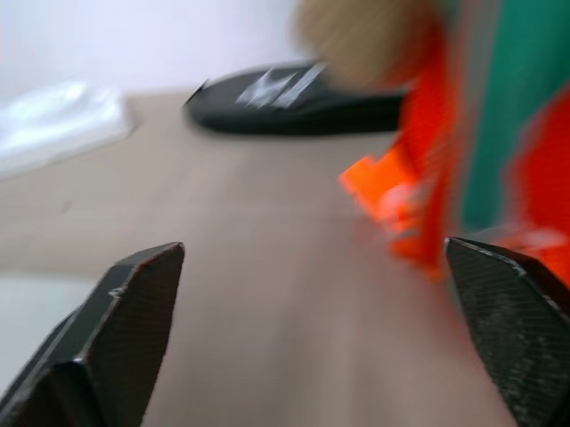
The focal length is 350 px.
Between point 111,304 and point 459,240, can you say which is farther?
point 459,240

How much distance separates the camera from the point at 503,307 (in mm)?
75

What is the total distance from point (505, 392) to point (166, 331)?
3.06 inches

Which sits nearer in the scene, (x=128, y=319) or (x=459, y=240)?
(x=128, y=319)

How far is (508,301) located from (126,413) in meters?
0.080

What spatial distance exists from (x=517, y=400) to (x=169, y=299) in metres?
0.081

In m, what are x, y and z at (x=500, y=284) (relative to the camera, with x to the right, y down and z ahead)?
(0.048, 0.015, 0.076)

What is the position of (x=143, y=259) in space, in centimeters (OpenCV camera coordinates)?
(-3.1, 1.1, 8.0)

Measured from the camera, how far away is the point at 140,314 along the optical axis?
7.2cm

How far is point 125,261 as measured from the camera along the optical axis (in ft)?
0.268

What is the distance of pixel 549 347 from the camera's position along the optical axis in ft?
0.208

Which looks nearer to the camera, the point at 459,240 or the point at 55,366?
the point at 55,366

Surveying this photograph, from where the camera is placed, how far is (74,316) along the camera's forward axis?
6.4 centimetres

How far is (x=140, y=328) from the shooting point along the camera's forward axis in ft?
0.234

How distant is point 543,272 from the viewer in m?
0.070

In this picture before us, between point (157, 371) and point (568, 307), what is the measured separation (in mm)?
83

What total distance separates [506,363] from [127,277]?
82mm

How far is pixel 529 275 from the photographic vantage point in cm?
6.9

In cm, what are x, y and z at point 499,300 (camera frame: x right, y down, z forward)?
(4.8, 1.9, 7.6)

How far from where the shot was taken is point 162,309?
84 mm
